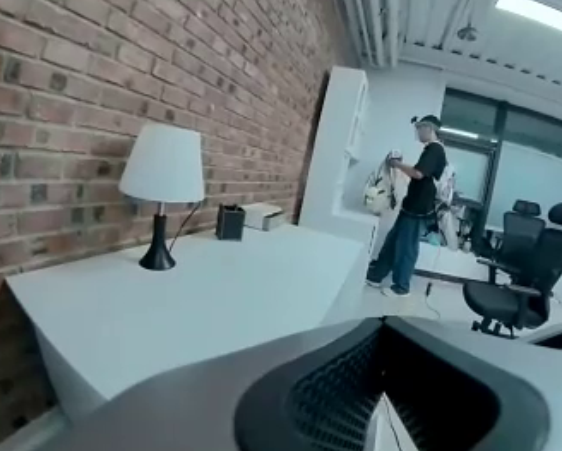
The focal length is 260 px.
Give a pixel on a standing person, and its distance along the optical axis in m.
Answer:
(415, 199), 2.062 m

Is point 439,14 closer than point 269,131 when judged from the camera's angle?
No

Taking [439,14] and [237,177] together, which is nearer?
[237,177]

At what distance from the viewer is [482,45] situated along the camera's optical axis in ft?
5.902

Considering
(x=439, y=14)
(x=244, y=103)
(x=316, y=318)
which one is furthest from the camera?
(x=439, y=14)

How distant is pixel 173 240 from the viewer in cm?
94.0

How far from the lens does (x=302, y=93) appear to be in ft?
5.197

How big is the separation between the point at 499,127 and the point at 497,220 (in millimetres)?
1255

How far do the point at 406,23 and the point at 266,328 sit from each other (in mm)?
3066

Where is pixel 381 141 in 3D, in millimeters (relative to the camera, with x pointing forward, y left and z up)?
(2707, -1111, 970)

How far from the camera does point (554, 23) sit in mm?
756

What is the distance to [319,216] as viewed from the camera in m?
1.940

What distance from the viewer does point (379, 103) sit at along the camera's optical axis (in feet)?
8.720

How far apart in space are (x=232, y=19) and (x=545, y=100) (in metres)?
3.456

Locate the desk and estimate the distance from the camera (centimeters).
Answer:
(194, 304), 58.9 centimeters

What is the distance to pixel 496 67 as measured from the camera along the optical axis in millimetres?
1976

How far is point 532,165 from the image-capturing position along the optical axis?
2.225m

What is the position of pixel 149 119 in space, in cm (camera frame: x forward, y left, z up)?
(73.3, 39.5, 29.2)

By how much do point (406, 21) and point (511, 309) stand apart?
2.871 m
